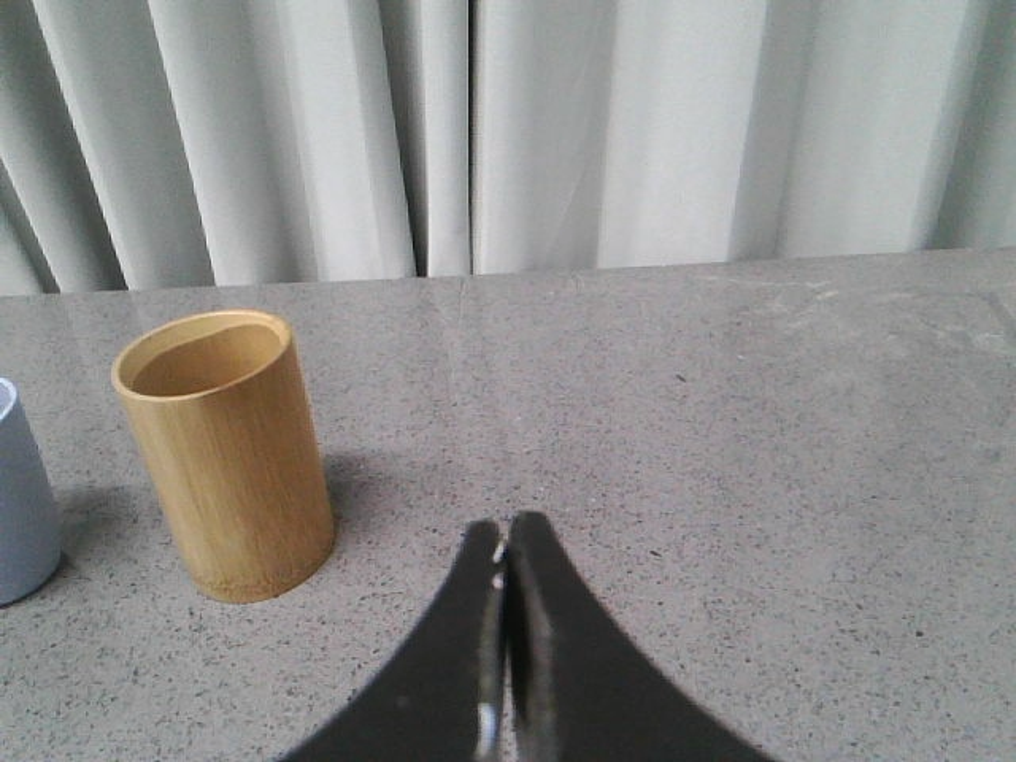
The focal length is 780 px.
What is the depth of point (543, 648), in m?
0.078
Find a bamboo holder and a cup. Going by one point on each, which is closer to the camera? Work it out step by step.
Bamboo holder: at (248, 397), depth: about 34.7 cm
Cup: at (29, 519), depth: about 40.1 cm
Depths: 34.7 < 40.1
Answer: bamboo holder
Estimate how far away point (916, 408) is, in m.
0.513
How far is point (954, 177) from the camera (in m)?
0.708
